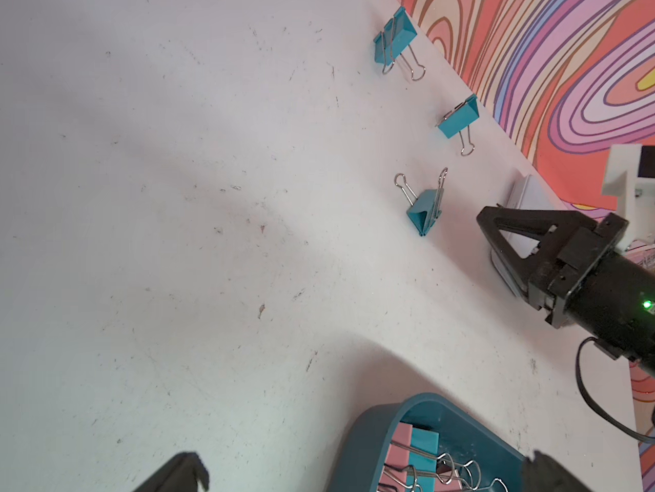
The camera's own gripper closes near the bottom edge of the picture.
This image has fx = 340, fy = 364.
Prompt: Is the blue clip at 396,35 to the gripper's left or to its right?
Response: right

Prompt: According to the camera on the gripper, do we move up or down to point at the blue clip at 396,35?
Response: up

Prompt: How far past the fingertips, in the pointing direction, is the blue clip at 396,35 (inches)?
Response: about 15.9 in

